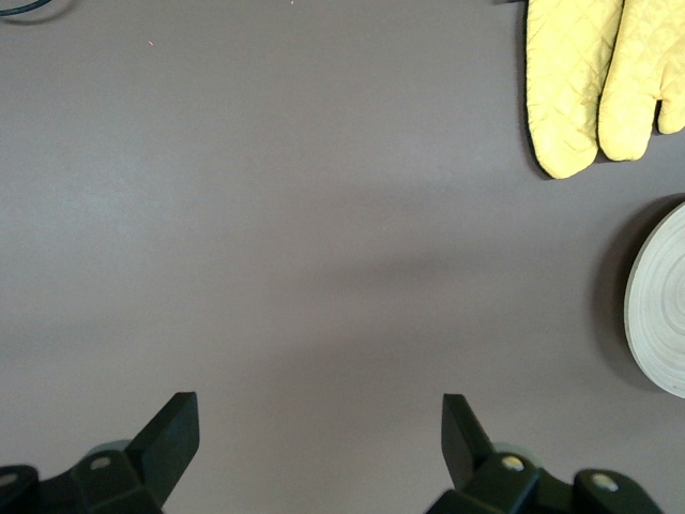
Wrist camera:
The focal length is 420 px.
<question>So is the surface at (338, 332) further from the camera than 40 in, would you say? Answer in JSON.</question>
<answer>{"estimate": false}</answer>
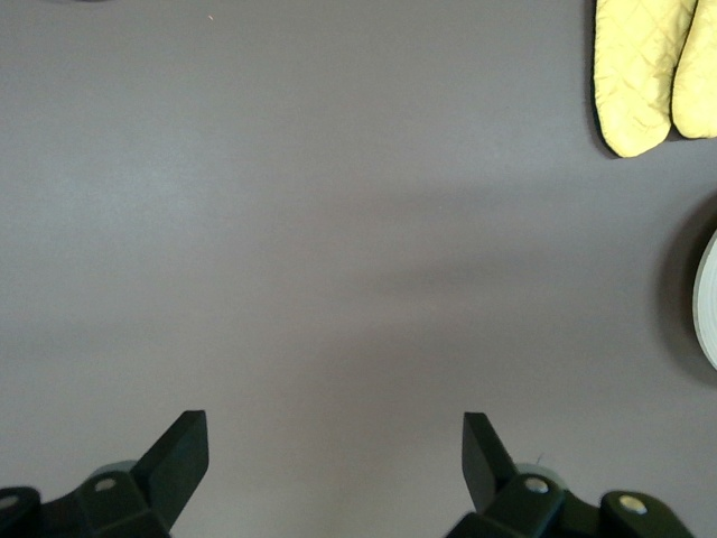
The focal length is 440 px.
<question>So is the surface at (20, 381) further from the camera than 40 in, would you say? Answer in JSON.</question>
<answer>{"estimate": false}</answer>
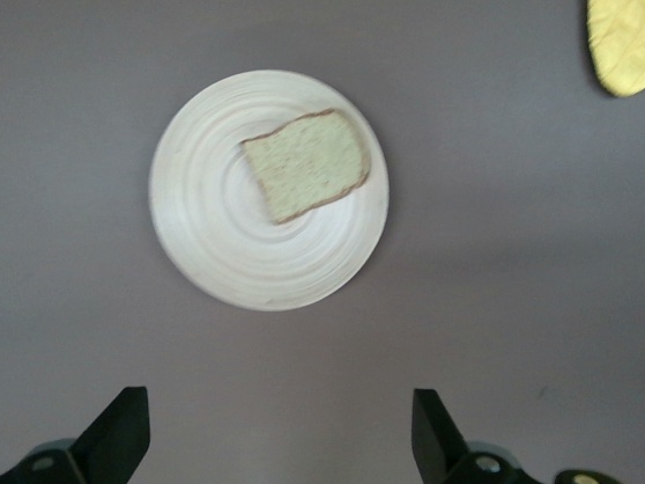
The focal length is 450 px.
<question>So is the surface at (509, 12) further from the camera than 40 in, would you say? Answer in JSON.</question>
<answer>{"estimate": false}</answer>
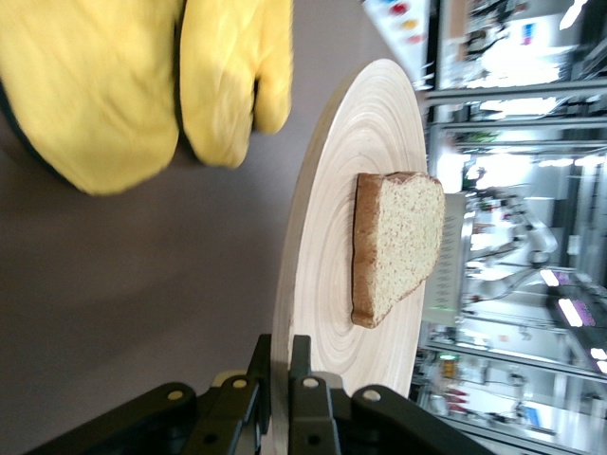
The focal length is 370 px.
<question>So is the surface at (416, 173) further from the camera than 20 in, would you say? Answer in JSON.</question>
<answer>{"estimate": false}</answer>
